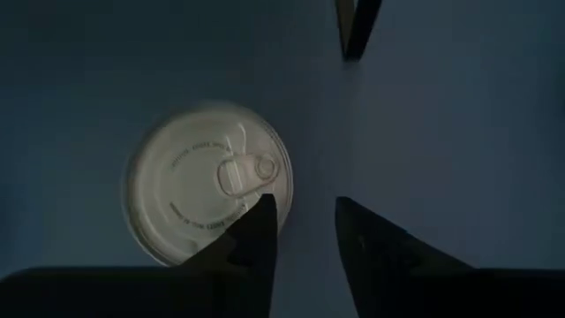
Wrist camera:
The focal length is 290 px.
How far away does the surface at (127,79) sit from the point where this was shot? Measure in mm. I'd estimate 184mm.
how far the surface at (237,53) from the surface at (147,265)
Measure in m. Close to 0.140m.
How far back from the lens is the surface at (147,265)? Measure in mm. About 164mm from the camera.
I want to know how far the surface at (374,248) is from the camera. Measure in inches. 2.8in or so.
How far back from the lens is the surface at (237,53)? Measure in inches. 7.2in.
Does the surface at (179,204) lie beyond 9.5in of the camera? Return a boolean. False
